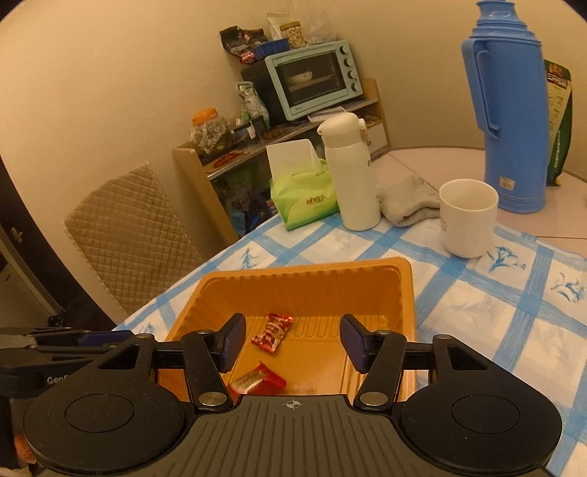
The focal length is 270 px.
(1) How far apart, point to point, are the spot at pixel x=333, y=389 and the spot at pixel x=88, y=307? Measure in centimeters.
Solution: 276.4 cm
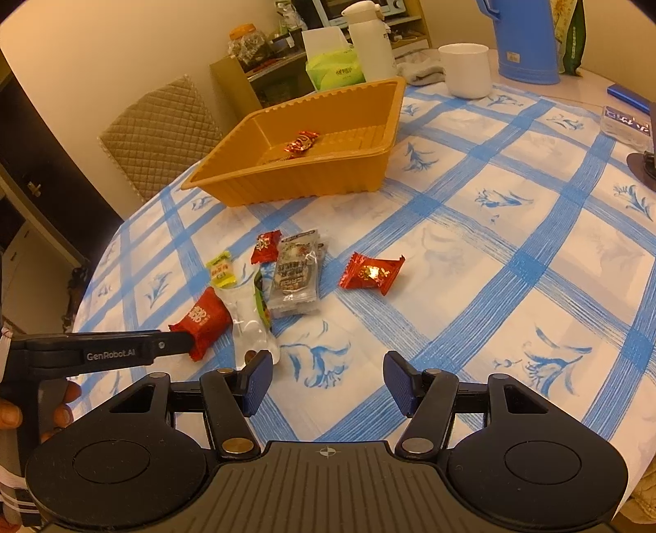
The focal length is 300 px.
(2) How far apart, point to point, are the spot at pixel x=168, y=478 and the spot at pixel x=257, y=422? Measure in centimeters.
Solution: 17.9 cm
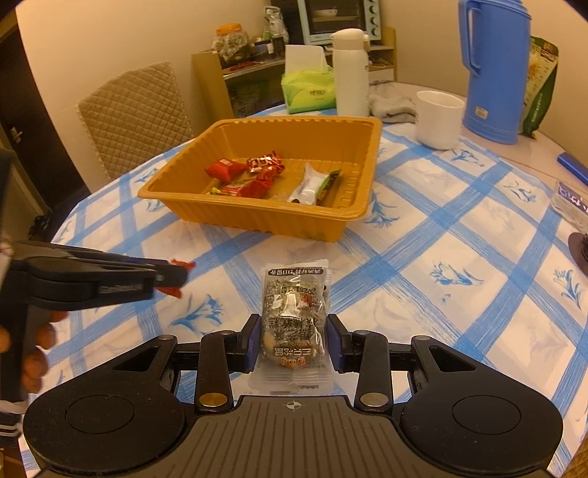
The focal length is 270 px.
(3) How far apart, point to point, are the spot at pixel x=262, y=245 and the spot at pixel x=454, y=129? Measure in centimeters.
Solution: 35.0 cm
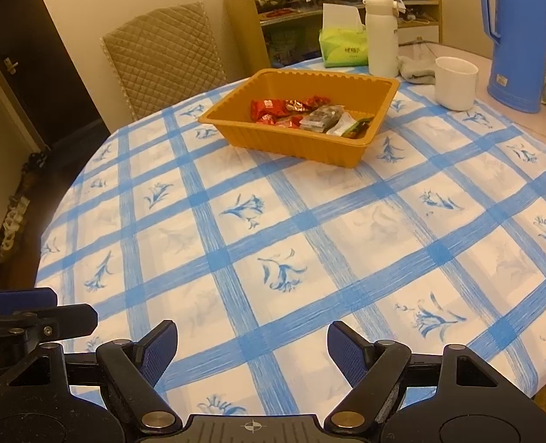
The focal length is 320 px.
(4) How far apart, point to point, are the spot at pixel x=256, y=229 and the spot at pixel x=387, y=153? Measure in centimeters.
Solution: 22.9 cm
